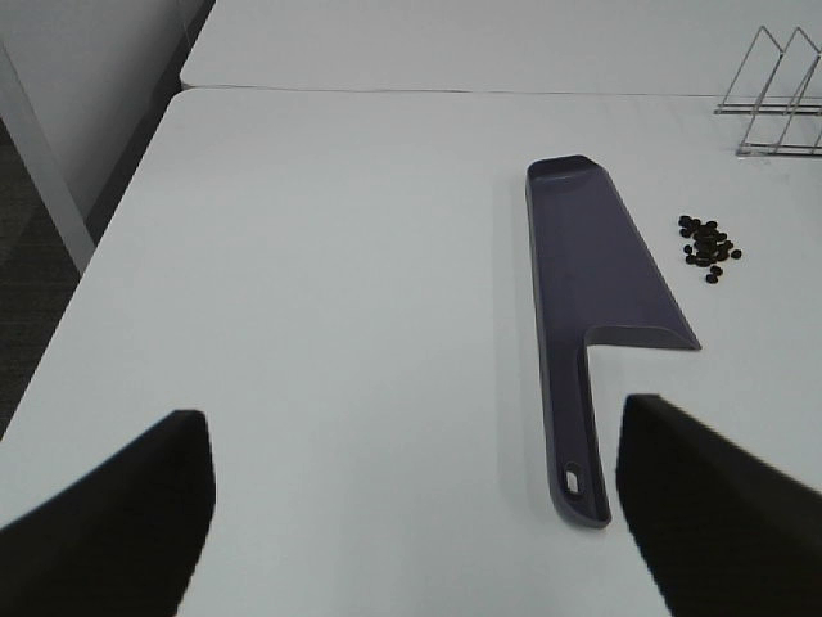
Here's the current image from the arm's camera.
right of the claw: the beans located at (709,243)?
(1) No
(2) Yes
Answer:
(2) Yes
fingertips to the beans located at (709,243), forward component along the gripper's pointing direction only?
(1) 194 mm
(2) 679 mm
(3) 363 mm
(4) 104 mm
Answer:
(3) 363 mm
